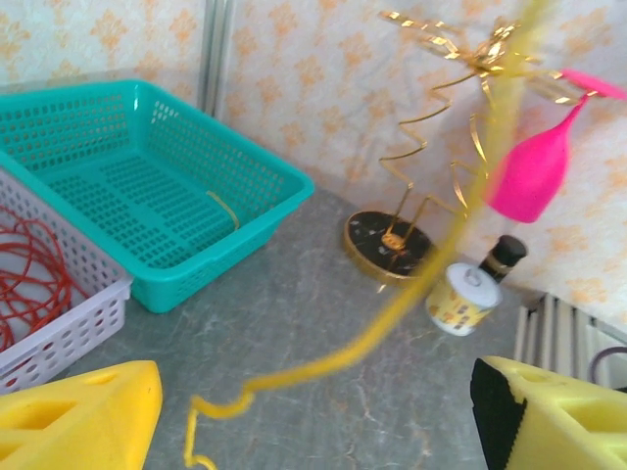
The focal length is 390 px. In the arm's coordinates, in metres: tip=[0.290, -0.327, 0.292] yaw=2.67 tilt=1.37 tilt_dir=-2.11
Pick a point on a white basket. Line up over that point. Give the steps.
White basket: at (81, 328)
Going straight down, the gripper lands: below the picture
Error right in the picture ≈ -0.141 m
Error up in the picture ≈ 0.155 m
Picture right, in the arm's axes = (cos(yaw), sin(yaw)) = (cos(2.67), sin(2.67)) = (-0.891, 0.454)
Picture up, in the arm's axes = (-sin(yaw), cos(yaw)) = (-0.454, -0.891)
Move = error right * picture right + error up * picture up = -0.141 * (-0.891, 0.454) + 0.155 * (-0.454, -0.891) = (0.055, -0.202) m
New position = tip + move = (0.290, -0.327) + (0.055, -0.202) = (0.345, -0.529) m
Distance to move = sqrt(0.055^2 + (-0.202)^2) = 0.209 m
Lined up to begin with (within 0.02 m)? 0.209 >= 0.02, so no
